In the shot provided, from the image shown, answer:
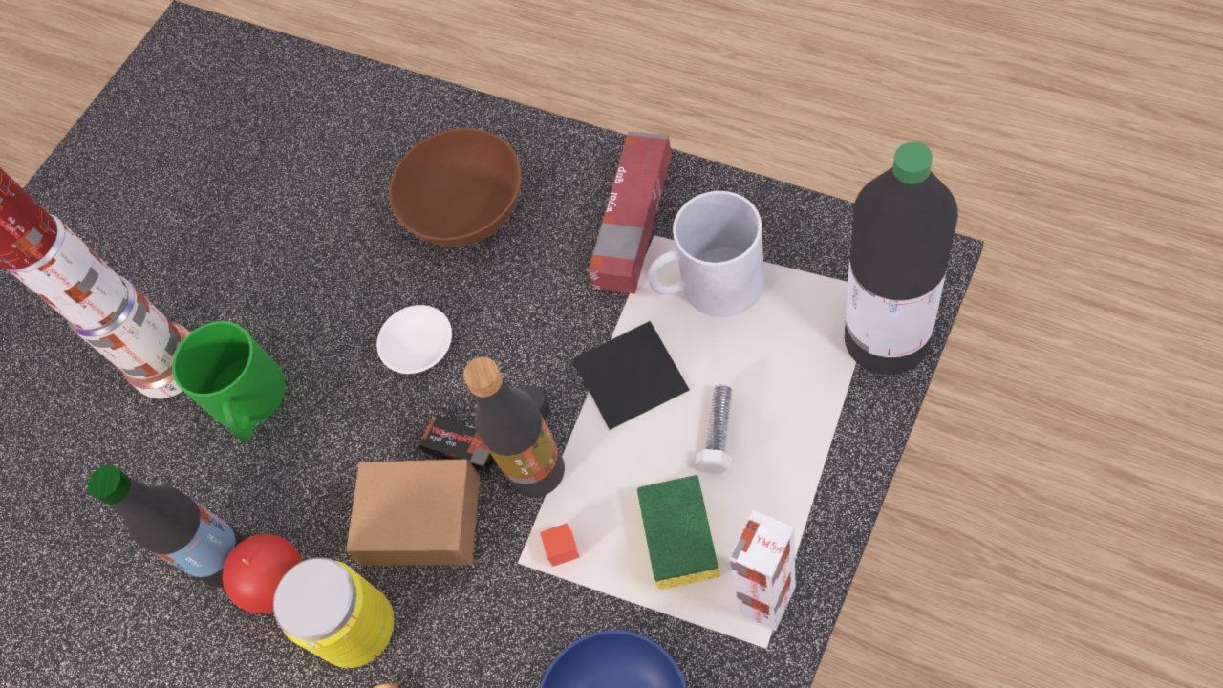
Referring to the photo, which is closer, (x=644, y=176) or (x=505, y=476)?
(x=505, y=476)

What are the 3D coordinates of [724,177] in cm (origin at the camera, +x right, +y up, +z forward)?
(13.1, 19.3, 129.5)

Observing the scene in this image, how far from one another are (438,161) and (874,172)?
1.082 metres

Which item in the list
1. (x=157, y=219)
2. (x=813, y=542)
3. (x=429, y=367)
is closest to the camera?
(x=813, y=542)

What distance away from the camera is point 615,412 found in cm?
117.4

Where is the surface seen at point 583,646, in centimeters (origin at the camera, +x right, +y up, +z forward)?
(-2.6, -28.1, 104.0)

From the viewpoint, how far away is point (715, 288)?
1.155 meters

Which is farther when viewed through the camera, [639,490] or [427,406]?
[427,406]

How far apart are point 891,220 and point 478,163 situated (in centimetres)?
57.1

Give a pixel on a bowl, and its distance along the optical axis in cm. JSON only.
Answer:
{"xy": [414, 339], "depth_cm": 125.1}

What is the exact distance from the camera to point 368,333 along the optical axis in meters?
1.269

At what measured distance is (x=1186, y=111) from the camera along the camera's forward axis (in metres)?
2.099

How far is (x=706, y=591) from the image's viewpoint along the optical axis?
107.5cm

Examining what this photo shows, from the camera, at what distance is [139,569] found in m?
1.176

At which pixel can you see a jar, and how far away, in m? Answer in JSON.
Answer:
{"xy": [333, 612], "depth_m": 1.000}

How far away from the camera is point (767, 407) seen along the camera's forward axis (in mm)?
1154

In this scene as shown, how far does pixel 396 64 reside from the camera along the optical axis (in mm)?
2453

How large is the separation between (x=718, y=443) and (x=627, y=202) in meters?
0.304

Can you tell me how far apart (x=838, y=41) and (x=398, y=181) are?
1.301 meters
